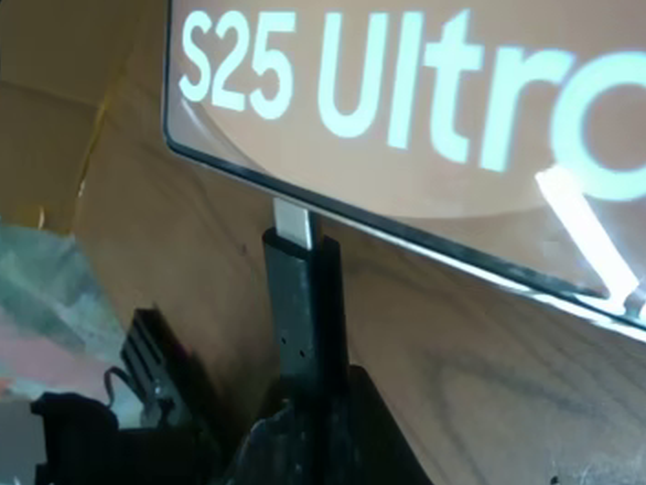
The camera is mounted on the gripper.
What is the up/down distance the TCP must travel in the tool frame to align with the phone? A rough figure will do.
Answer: Up 62 mm
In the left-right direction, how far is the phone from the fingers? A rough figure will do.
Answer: Right 16 mm
